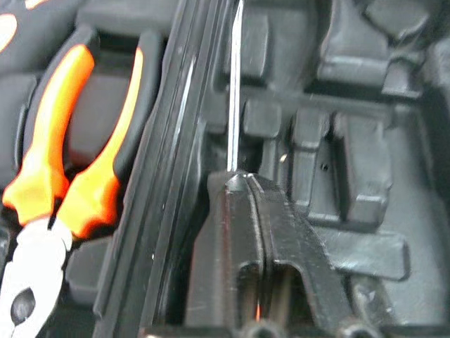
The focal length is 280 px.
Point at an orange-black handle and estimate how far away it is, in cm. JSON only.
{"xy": [88, 208], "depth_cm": 10.5}
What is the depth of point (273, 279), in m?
0.06
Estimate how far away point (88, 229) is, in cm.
10.5
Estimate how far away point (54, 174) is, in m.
0.11
